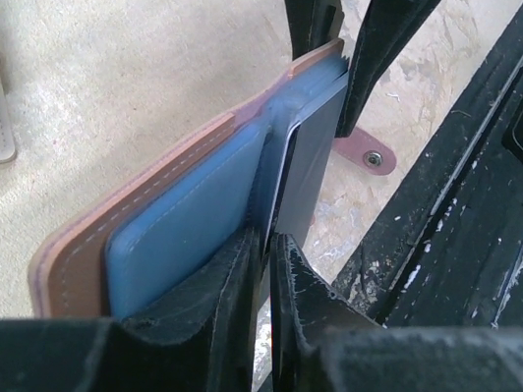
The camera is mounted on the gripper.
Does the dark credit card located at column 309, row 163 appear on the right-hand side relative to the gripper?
Yes
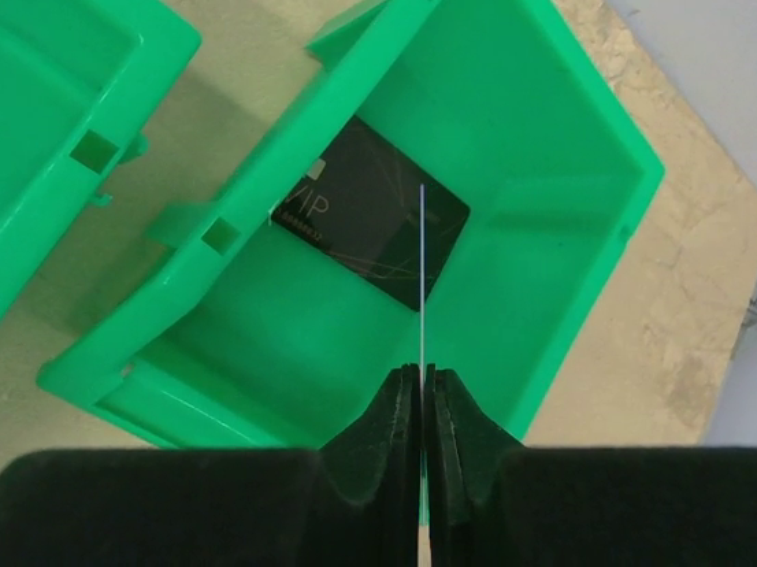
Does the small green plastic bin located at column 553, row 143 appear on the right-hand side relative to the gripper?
Yes
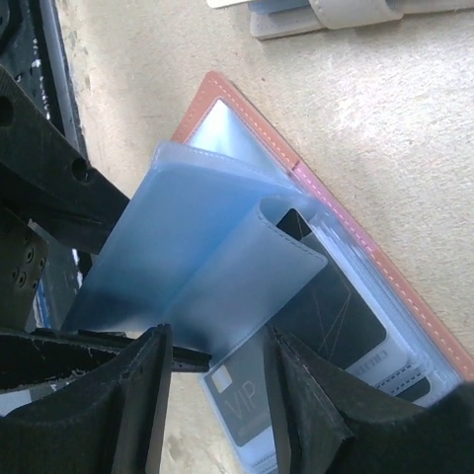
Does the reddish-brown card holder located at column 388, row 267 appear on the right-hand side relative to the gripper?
Yes
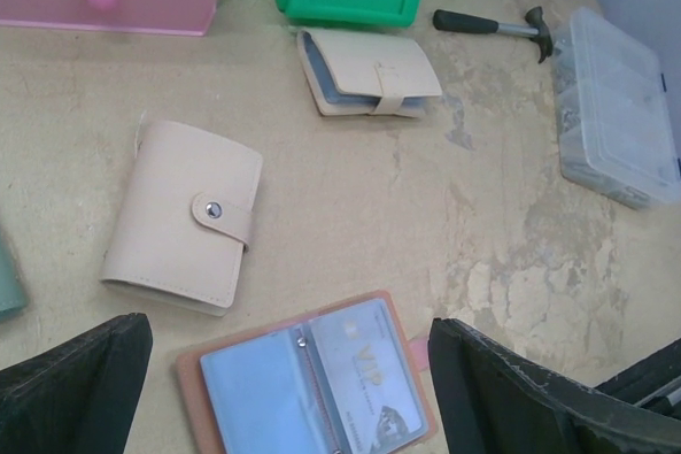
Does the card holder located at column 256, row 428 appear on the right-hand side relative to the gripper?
No
